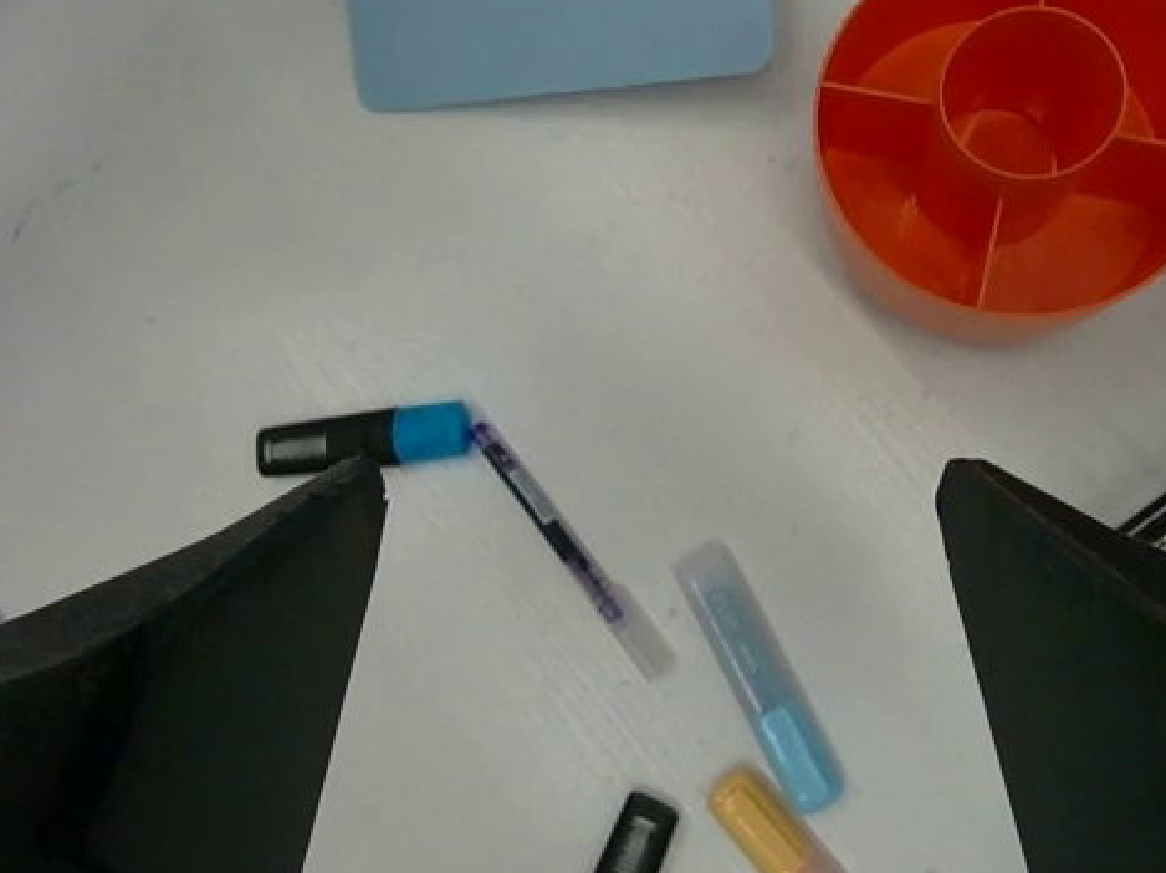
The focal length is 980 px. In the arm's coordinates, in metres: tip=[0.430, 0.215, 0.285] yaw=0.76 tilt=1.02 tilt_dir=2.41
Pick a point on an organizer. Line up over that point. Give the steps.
Organizer: pixel (1023, 128)
Where the gripper would land: (758, 499)
Error right in the image ≈ 0.118 m
Error up in the image ≈ 0.155 m
Image right, in the arm's axes = (cos(yaw), sin(yaw)) = (cos(0.76), sin(0.76)) = (0.725, 0.689)
Image up, in the arm's axes = (-sin(yaw), cos(yaw)) = (-0.689, 0.725)
Move = error right · image right + error up · image up = 0.118 · (0.725, 0.689) + 0.155 · (-0.689, 0.725) = (-0.021, 0.194) m
Goal = tip + move = (0.430, 0.215) + (-0.021, 0.194) = (0.409, 0.409) m
Length of the move = √((-0.021)² + 0.194²) = 0.195 m
Lined up to begin with (within 0.02 m)? 0.195 ≥ 0.02, so no
